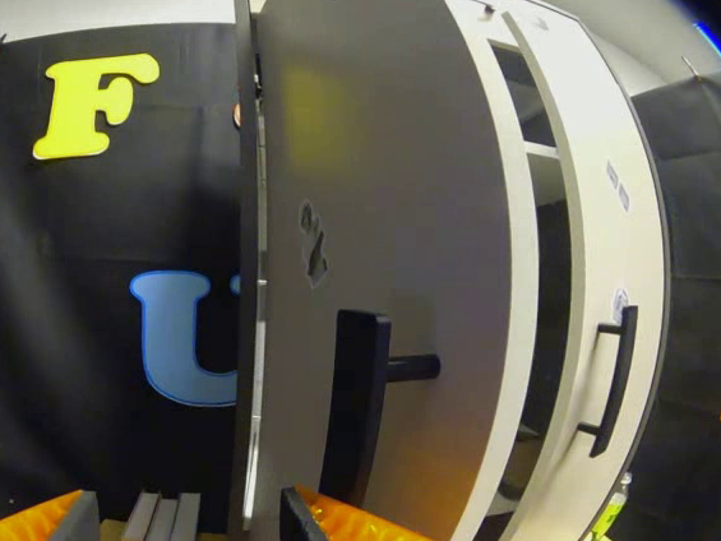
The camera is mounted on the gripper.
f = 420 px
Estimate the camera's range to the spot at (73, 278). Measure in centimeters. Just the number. 69.2
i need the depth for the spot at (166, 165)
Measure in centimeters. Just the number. 78.5
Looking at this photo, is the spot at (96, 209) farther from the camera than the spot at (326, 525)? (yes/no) Yes.
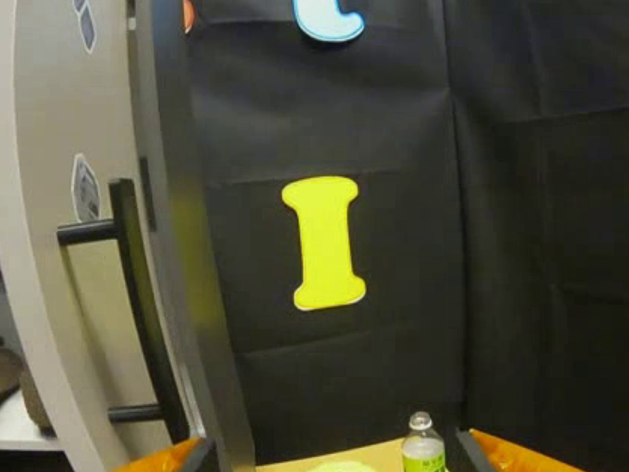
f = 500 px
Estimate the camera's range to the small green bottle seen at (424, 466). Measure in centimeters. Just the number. 63.4
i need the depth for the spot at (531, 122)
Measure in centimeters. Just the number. 90.9
